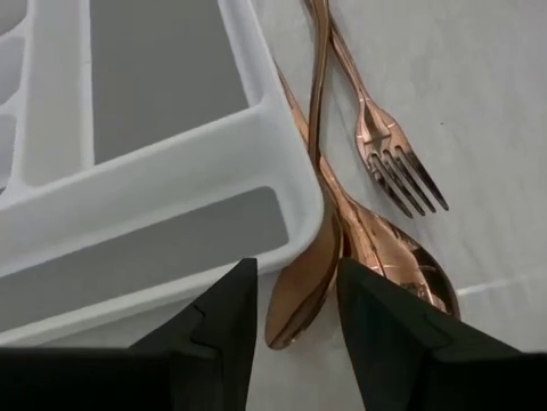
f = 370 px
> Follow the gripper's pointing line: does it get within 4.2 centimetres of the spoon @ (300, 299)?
yes
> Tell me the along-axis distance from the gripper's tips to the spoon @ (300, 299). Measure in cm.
~1.4 centimetres
